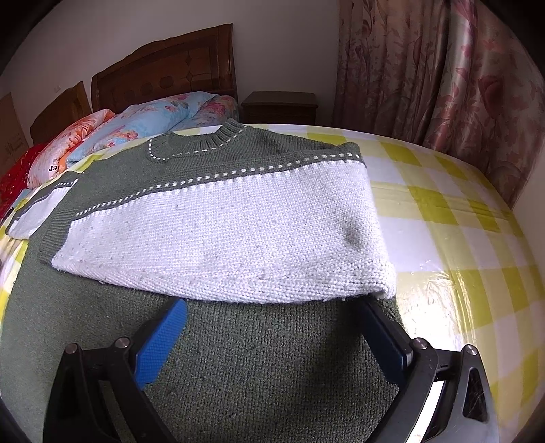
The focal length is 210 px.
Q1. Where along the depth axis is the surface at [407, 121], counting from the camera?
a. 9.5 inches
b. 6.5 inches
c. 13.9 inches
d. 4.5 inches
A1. c

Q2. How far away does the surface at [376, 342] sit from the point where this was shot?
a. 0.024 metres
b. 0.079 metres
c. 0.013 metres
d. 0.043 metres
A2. b

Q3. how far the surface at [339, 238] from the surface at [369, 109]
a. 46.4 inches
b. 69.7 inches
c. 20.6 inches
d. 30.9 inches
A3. d

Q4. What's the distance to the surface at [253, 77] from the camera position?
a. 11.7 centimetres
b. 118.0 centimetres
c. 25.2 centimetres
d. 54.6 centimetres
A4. b

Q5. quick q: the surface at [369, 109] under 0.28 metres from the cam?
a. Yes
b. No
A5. b

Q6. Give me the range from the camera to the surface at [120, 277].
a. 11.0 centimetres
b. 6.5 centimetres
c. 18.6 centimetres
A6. a

